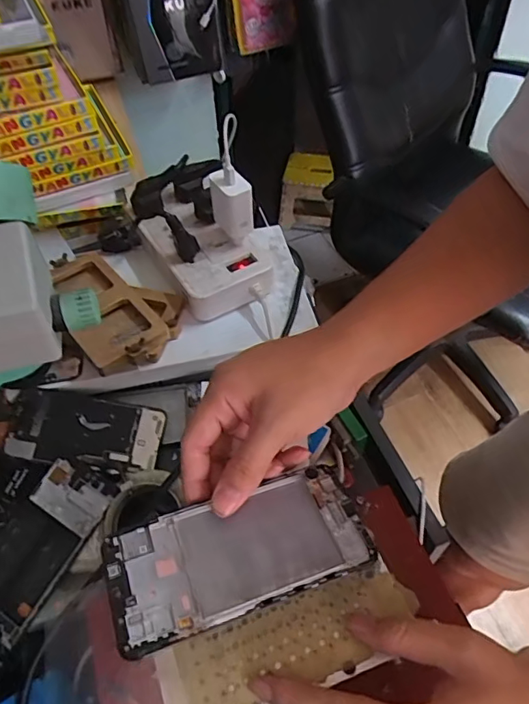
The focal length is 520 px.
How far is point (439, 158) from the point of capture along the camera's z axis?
1359 millimetres

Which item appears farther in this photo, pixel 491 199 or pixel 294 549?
pixel 491 199

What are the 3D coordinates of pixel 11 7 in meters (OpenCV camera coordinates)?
(-0.273, -0.372, 0.557)

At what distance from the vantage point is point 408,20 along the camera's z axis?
1080mm

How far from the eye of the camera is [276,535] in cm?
32.0

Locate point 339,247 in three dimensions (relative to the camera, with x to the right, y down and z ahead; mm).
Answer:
(182, -253, 1250)

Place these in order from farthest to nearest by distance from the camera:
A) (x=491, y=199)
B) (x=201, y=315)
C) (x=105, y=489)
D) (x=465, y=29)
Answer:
(x=465, y=29), (x=201, y=315), (x=105, y=489), (x=491, y=199)

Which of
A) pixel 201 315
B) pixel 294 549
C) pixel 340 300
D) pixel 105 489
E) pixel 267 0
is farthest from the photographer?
pixel 340 300

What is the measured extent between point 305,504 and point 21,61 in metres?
0.56

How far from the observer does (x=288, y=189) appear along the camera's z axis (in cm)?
196.8

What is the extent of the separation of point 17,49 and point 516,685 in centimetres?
68.8

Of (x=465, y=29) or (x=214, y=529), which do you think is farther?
(x=465, y=29)

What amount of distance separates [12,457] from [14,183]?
25.6 cm

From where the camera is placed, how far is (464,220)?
40.9 centimetres

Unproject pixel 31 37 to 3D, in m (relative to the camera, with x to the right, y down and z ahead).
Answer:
(-0.237, -0.320, 0.525)

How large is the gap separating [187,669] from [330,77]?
39.19 inches

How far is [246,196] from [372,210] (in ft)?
2.45

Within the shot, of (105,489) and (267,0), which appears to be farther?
(267,0)

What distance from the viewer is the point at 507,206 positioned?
1.332ft

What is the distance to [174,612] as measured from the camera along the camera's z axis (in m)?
0.29

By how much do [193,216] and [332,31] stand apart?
569mm

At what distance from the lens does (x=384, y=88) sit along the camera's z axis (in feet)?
3.69

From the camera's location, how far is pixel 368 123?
1.14 meters
